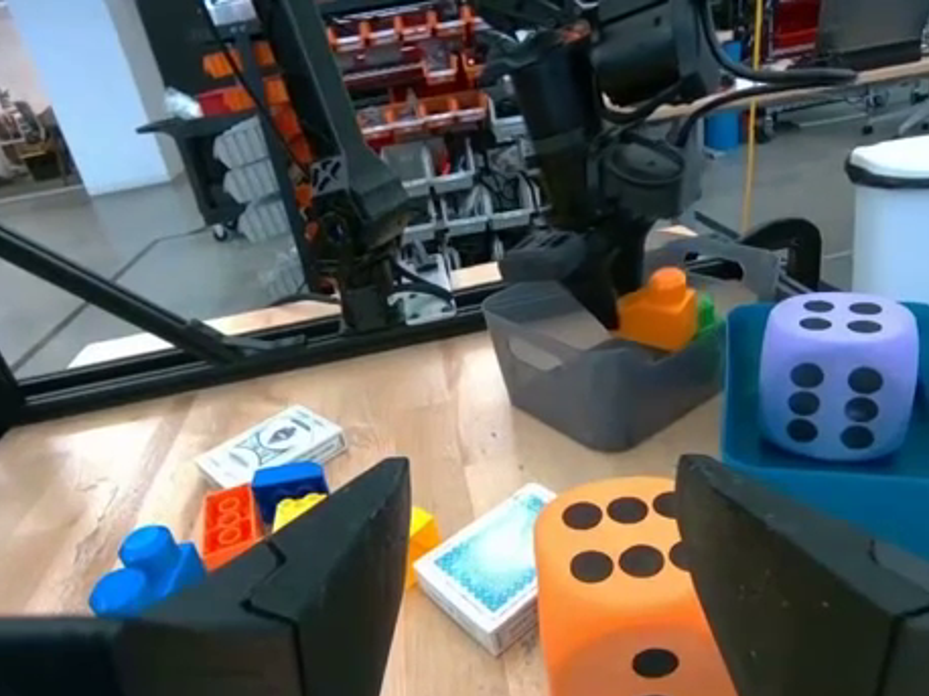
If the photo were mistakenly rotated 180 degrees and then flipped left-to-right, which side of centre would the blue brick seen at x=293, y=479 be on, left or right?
Left.
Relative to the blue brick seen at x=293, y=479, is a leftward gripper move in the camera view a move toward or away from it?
Toward.
